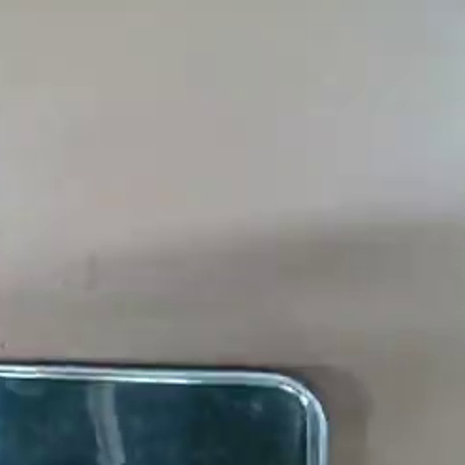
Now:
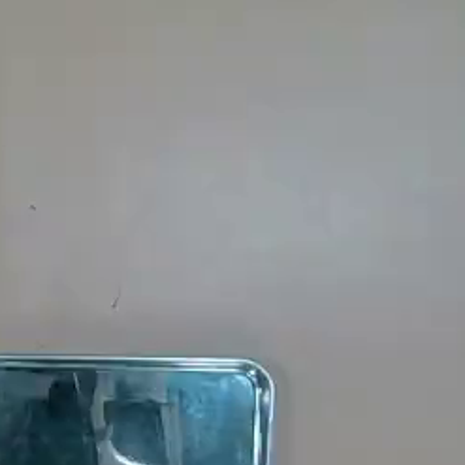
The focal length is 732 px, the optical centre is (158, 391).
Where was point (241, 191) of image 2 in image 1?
[277, 83]
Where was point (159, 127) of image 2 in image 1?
out of view
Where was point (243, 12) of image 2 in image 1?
out of view
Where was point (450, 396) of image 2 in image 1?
out of view
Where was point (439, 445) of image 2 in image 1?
out of view
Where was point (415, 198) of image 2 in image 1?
out of view
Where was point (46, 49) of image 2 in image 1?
out of view
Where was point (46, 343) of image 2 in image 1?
[10, 339]
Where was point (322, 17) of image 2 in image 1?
out of view
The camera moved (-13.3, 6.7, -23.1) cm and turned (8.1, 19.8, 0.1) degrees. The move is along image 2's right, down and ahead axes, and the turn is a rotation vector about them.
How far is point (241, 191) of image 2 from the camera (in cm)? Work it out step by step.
In image 1: (277, 83)
Lens distortion: small
With the camera's turn undone = (277, 83) rotated by (-8.1, -19.8, -0.1) degrees = (21, 198)
Disparity in x = 21 − 241 = -220 px
Pixels from centre = 21 − 158 = -137 px
Depth = (focal length × move right − pixels from centre × move ahead) ÷ disparity = (732 × (-13.3) − (-137) × (-23.1)) ÷ (-220) = (-9735.6 − 3164.7) ÷ (-220) = -12900.3 ÷ (-220) = 58.6 cm
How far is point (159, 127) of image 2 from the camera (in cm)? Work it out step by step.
In image 1: out of view, so can't triangulate
Depth by eye ≈ 58.0 cm
